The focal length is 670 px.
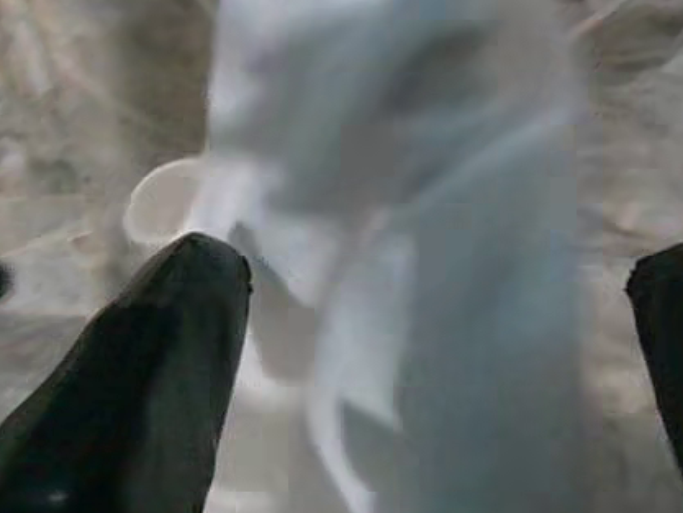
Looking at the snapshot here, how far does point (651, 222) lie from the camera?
1041 mm

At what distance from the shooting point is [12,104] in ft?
2.891

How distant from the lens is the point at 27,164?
33.68 inches

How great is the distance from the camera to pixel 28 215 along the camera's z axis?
0.832m

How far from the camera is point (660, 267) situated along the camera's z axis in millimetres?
93

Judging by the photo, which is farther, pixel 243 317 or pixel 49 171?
pixel 49 171

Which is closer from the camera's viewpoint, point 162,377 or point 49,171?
point 162,377

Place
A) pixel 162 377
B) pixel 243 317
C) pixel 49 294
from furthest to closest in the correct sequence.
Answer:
pixel 49 294, pixel 243 317, pixel 162 377

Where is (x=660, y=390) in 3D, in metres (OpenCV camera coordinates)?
(0.045, 0.019, 0.089)

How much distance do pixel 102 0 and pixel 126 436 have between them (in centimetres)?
103.3

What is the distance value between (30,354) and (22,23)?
46.0 centimetres

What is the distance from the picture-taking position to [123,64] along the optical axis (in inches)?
36.85

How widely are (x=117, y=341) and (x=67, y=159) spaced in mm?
873

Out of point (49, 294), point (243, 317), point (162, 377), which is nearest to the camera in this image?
point (162, 377)

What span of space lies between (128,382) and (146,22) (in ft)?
3.291

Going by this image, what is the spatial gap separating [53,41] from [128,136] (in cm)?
17.5

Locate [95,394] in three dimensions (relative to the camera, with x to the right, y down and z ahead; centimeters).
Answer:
(-2.2, 1.3, 6.2)

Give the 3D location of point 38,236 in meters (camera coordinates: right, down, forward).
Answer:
(-0.362, -0.023, 0.823)

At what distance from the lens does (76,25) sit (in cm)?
94.2

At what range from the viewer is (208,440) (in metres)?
0.082

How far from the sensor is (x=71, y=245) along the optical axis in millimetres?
828

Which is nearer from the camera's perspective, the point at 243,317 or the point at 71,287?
the point at 243,317
